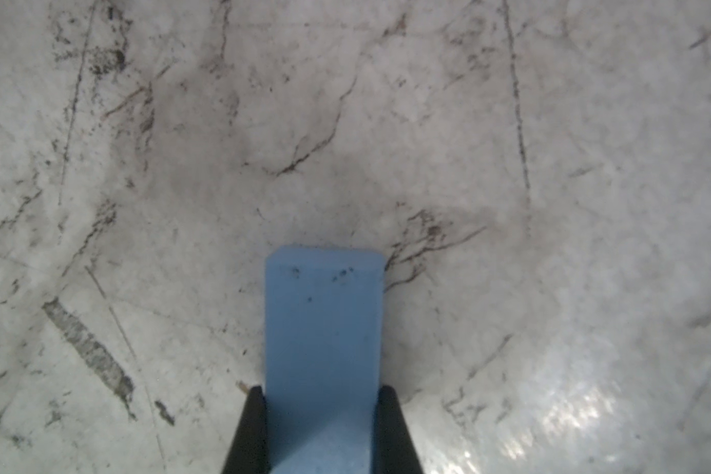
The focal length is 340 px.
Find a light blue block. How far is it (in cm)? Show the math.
Position in the image: (324, 286)
Opposite edges: (266, 374), (379, 379)
Size in pixels = √((379 − 266)² + (379 − 374)²) = 113 px
Physical size ≈ 2.8 cm
Depth = focal length × physical size ÷ size in pixels = 340 × 2.8 ÷ 113 = 8.4 cm
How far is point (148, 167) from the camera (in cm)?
10.2
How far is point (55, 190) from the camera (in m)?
0.109
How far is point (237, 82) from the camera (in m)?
0.094
